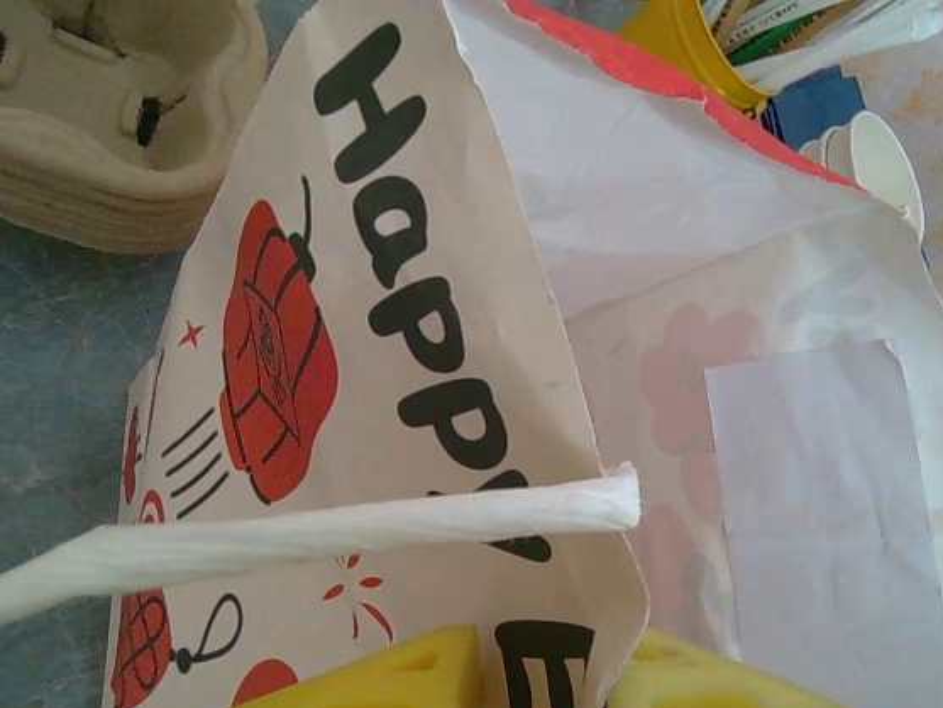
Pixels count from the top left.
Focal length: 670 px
### The twisted white handle at (322, 529) sideways from the fingers: how far?
Should be 23 mm left.

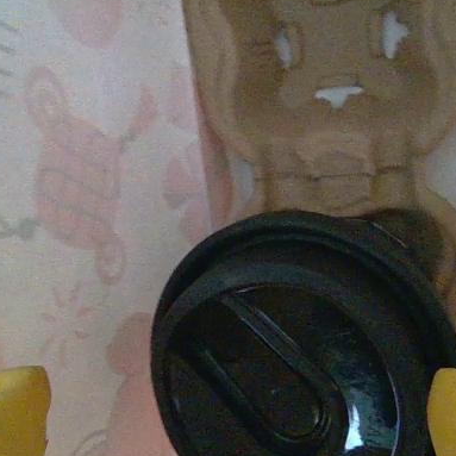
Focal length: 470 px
### The takeout coffee cup at (301, 375) sideways from the fingers: how far?
Should be 16 mm right.

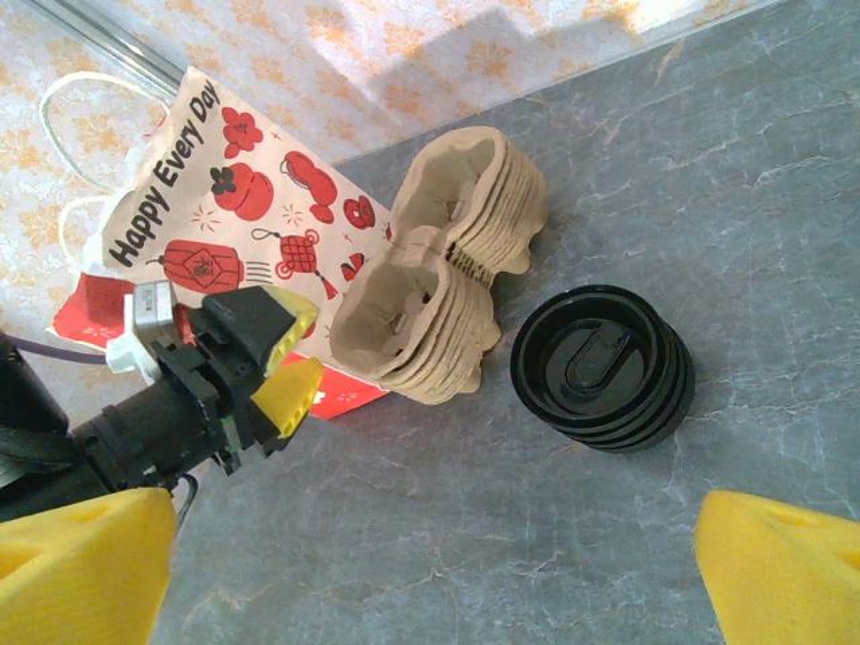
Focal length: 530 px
### The black lid at (601, 367) sideways from the fingers: how far?
Should be 96 mm right.

